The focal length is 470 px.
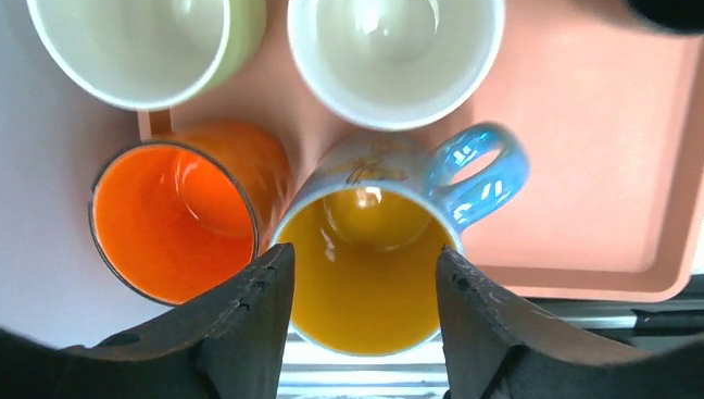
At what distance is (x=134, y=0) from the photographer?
8.94 inches

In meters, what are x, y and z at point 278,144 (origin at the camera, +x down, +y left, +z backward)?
(-0.035, 0.046, -0.300)

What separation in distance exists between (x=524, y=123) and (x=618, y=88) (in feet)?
0.189

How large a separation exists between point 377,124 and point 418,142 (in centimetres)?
9.5

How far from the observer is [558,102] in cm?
27.8

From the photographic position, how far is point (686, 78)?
0.863 ft

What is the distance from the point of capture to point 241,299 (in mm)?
98

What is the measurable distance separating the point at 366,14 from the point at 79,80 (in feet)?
0.475

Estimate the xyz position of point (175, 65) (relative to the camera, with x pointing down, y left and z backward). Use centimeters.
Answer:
(-6.7, 8.8, -23.5)

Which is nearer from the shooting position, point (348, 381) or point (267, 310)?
point (267, 310)

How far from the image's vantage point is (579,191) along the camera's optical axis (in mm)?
295

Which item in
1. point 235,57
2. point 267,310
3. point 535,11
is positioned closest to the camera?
point 267,310

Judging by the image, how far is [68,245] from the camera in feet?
0.801

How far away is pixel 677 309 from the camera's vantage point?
329mm

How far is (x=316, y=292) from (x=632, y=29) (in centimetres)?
18.1

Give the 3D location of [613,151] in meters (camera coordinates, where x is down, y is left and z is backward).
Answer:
(-0.030, -0.163, -0.284)

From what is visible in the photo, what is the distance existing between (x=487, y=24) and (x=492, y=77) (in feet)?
0.354

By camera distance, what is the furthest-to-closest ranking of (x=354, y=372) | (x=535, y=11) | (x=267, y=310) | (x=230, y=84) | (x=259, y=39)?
(x=354, y=372), (x=230, y=84), (x=535, y=11), (x=259, y=39), (x=267, y=310)

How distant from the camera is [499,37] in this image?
171mm

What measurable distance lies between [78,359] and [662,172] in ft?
1.072

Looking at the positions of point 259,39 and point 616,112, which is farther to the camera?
point 616,112

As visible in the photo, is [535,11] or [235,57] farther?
[535,11]

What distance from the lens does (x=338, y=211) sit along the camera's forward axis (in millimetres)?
270
